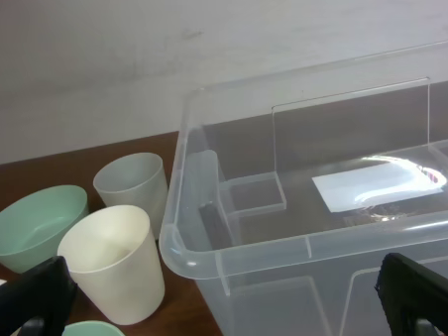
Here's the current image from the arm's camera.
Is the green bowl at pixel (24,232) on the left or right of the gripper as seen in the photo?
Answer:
left
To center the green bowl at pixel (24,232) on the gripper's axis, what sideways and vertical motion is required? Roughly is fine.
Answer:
26 centimetres left, 19 centimetres down
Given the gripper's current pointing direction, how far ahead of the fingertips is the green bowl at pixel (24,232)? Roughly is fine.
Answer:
25 centimetres
